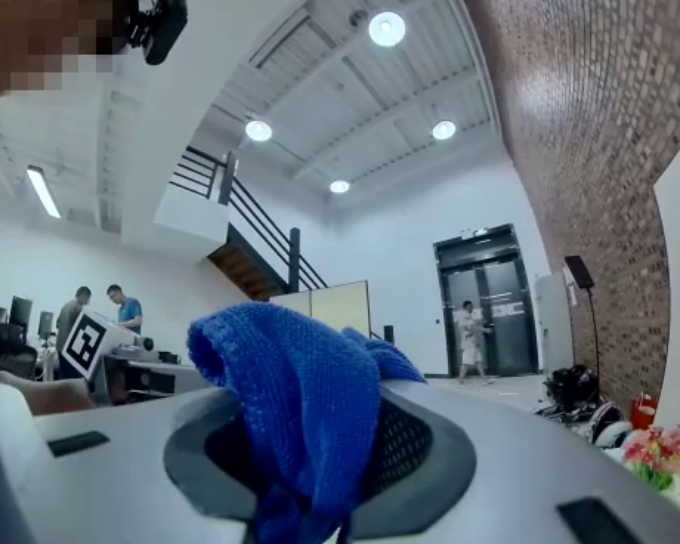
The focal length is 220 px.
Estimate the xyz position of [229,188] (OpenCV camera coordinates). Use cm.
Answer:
(-194.6, -148.8, 353.4)

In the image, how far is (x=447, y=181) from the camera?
564.1cm

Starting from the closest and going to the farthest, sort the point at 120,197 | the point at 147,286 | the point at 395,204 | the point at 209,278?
the point at 120,197 < the point at 147,286 < the point at 209,278 < the point at 395,204

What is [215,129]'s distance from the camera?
15.569 feet

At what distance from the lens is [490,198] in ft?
16.148

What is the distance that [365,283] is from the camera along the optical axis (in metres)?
2.818

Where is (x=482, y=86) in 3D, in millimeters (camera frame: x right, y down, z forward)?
(3233, -4016, 3596)

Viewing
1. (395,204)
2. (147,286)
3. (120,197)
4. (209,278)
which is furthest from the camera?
(395,204)

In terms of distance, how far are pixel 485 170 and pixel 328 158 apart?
4443mm

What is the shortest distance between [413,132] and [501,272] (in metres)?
4.336

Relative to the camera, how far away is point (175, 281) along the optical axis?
12.214ft

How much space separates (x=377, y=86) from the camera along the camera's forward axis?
417.9 cm

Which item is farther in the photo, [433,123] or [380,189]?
[380,189]

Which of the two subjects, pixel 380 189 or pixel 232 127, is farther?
pixel 380 189

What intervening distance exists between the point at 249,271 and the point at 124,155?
2945mm

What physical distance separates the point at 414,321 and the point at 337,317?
11.278 feet

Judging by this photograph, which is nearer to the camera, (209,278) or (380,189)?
(209,278)

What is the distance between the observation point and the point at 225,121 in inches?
184.18

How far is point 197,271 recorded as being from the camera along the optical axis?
4119mm

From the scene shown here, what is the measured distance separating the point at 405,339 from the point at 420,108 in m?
5.958

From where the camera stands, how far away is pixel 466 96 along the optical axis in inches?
167.03

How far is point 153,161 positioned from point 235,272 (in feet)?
10.590

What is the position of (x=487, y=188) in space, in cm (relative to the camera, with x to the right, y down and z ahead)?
(377.5, -208.2, 497.6)
